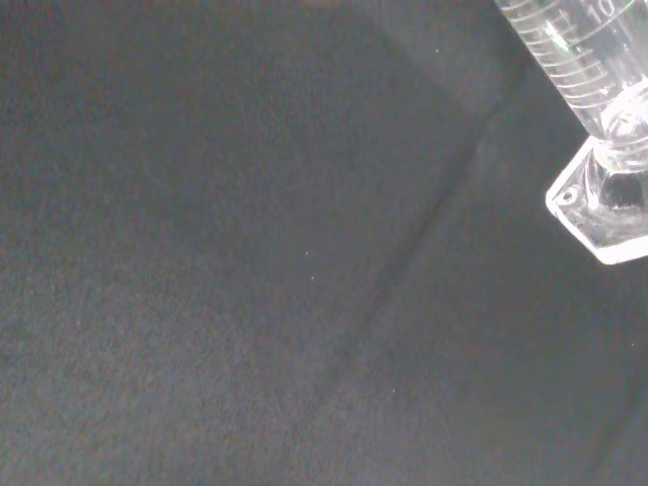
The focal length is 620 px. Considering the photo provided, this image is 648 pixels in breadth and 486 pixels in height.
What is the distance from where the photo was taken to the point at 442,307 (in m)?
0.339

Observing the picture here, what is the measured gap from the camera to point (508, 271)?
35.3cm

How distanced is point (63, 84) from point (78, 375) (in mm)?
119

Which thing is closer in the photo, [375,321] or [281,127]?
[281,127]

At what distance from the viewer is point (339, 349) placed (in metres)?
0.317

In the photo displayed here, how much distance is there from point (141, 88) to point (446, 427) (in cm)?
24.6

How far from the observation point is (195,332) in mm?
281

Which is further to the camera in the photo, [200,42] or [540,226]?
[540,226]

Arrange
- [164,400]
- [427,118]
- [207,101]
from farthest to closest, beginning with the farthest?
[427,118]
[164,400]
[207,101]

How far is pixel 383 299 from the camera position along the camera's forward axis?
1.052ft

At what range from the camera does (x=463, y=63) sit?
309 mm

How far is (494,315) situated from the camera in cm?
35.5

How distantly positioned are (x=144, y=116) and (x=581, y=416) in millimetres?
328

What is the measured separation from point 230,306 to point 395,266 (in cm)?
8.8

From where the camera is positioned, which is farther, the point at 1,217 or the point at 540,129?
the point at 540,129

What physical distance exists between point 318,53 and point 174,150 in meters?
0.077

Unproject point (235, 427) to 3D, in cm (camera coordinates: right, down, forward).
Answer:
(-4.4, 8.9, 30.1)

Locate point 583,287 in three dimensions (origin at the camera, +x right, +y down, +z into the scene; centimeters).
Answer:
(15.7, 2.6, 38.0)

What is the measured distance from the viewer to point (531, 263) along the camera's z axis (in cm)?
35.8

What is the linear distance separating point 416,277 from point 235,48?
14.8 cm

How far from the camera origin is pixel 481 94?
0.318m

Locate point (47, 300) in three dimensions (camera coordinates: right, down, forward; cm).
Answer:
(-11.3, 2.3, 25.2)

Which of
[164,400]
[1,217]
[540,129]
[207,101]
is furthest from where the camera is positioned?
[540,129]
